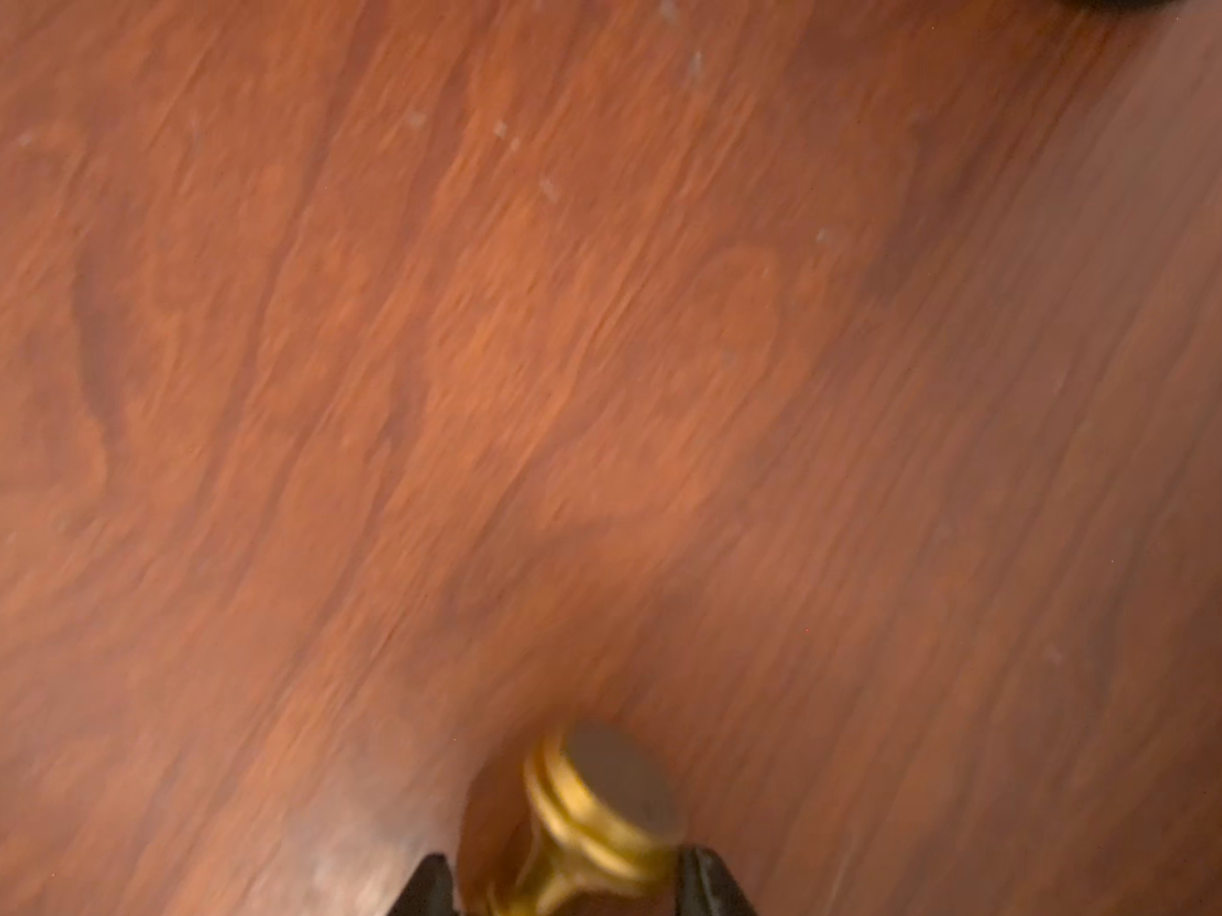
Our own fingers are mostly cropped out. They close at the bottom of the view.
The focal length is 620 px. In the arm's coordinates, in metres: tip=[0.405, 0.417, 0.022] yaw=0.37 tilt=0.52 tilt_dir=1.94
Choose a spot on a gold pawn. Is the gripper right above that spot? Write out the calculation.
Gold pawn: at (607, 822)
Where the gripper would land: (584, 896)
Gap right in the image ≈ 0.003 m
Gap up in the image ≈ 0.014 m
Image right, in the arm's axes = (cos(yaw), sin(yaw)) = (cos(0.37), sin(0.37)) = (0.932, 0.362)
Image up, in the arm's axes = (-sin(yaw), cos(yaw)) = (-0.362, 0.932)
Move = gap right × image right + gap up × image up = 0.003 × (0.932, 0.362) + 0.014 × (-0.362, 0.932) = (-0.002, 0.014) m
Goal = tip + move = (0.405, 0.417) + (-0.002, 0.014) = (0.403, 0.431) m
Distance to move = √((-0.002)² + 0.014²) = 0.014 m
Lined up (within 0.02 m)? 0.014 < 0.02, so yes
